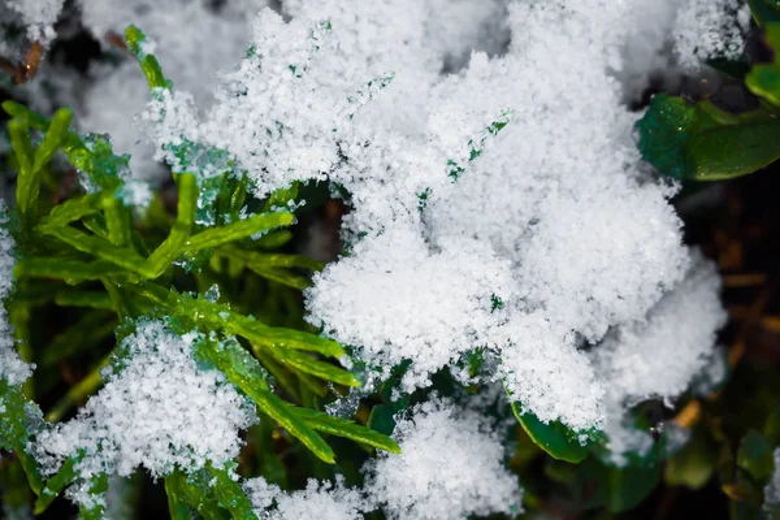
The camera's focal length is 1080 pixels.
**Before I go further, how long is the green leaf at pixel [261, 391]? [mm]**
19 millimetres.

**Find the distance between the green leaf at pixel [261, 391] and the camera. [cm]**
11 centimetres.

